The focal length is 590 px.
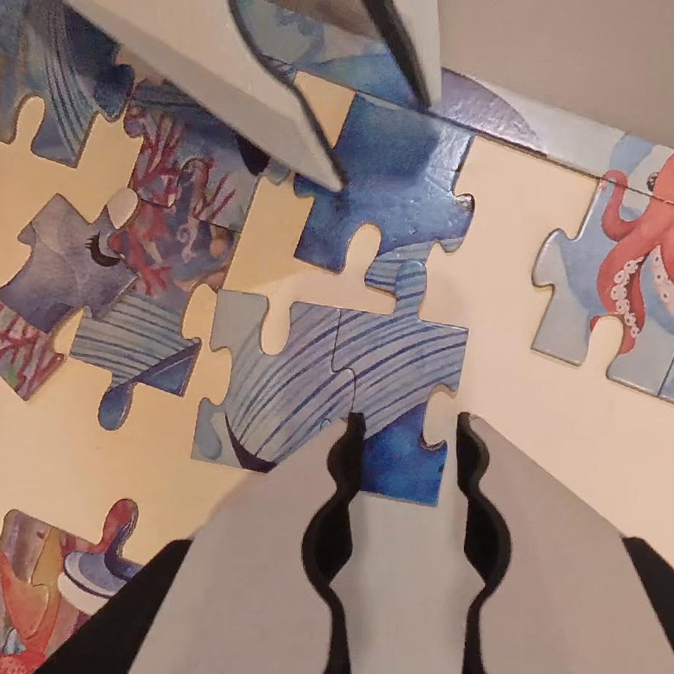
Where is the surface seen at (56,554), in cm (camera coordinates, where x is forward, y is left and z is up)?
(16.5, 7.7, -6.3)

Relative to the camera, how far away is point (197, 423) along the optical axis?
0.546ft

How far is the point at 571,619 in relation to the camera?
6.9 centimetres

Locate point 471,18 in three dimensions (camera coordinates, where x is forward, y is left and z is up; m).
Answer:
(0.179, -0.038, 0.079)

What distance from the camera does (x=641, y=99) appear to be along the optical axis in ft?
0.541

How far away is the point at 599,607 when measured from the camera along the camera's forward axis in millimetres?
71

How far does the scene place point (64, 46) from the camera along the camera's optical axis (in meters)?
0.200

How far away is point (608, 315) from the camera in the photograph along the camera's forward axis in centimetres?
15.3

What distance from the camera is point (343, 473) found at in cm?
11.2

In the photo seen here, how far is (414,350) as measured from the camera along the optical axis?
16.0 centimetres

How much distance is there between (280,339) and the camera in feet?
0.551
